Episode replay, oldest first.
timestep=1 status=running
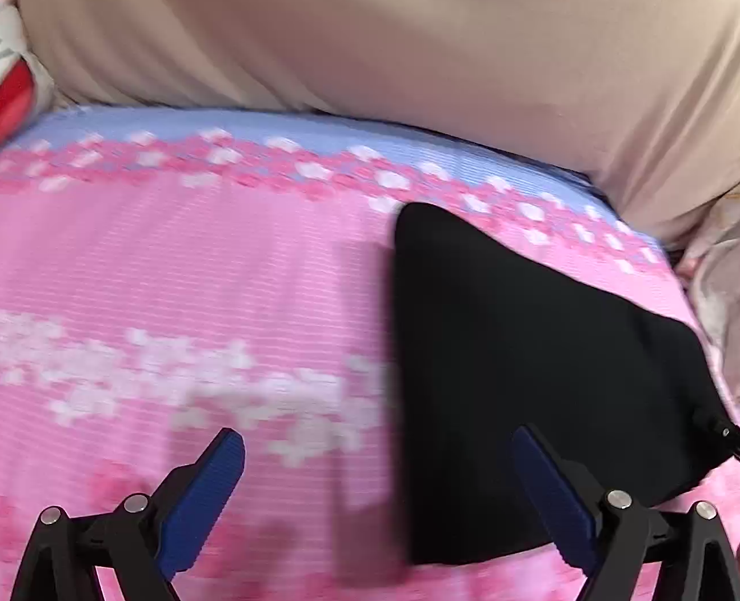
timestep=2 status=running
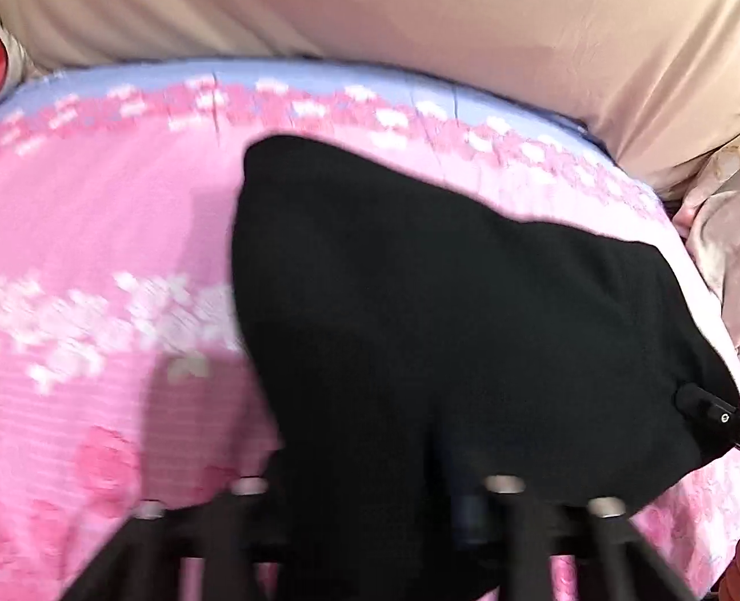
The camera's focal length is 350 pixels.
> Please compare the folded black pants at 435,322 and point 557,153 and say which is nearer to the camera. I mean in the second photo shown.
Closer: the folded black pants at 435,322
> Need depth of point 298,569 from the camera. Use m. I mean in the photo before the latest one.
I'd estimate 0.140 m.
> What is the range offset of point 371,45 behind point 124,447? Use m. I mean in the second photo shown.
Point 371,45 is 0.249 m farther back.
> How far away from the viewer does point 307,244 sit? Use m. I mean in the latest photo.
Roughly 0.162 m.
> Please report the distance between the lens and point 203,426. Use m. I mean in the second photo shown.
About 0.133 m from the camera.
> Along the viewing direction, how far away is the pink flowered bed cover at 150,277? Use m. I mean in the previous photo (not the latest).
Depth: 0.235 m.
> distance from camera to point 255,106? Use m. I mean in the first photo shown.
Around 0.442 m.
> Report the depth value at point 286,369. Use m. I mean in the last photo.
The camera is 0.126 m from point 286,369.
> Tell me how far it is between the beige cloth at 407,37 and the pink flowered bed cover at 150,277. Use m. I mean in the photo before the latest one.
Best guess: 0.360 m.
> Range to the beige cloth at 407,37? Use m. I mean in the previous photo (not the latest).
0.317 m.
